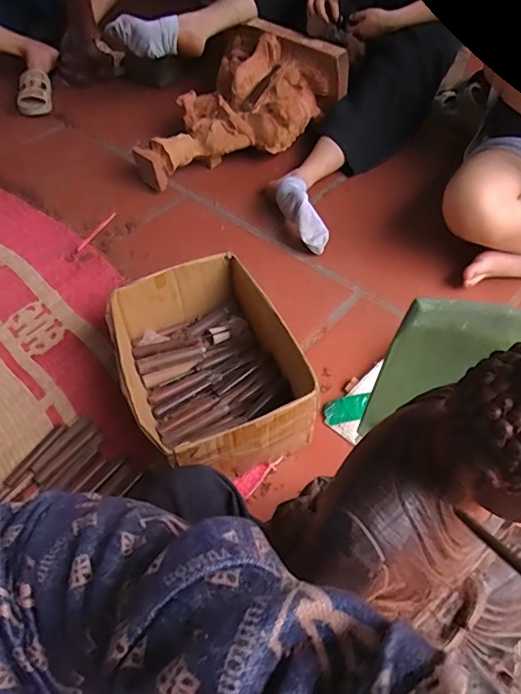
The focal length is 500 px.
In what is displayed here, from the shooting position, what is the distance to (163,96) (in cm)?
147.5

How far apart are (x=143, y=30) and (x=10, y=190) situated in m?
0.475

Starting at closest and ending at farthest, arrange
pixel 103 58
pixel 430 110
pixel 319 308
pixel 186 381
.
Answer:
1. pixel 186 381
2. pixel 319 308
3. pixel 430 110
4. pixel 103 58

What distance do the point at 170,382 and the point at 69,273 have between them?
0.381 m

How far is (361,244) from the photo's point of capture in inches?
42.91

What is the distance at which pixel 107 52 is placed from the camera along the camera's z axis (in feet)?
4.779

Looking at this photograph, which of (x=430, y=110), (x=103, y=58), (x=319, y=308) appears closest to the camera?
(x=319, y=308)

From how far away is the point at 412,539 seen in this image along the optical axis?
0.619 ft

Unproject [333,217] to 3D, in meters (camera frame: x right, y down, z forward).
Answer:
(0.166, -0.293, 1.138)

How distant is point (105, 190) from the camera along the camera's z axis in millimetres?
1306

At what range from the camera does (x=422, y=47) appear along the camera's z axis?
3.867ft

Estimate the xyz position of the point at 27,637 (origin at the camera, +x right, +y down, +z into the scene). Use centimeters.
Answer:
(-8.7, 10.9, 18.8)

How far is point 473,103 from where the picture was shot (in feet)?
4.079

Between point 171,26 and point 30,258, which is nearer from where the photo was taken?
point 30,258

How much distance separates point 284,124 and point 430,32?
0.429m

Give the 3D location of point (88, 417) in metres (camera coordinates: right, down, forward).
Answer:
(-0.285, 0.117, 0.834)

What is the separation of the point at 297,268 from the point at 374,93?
1.590ft

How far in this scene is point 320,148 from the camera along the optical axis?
1.165 m

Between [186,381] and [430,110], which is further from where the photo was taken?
[430,110]

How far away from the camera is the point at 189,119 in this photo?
1261 mm

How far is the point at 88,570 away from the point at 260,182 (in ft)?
3.757

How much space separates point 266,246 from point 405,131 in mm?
498

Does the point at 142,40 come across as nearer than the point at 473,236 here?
No
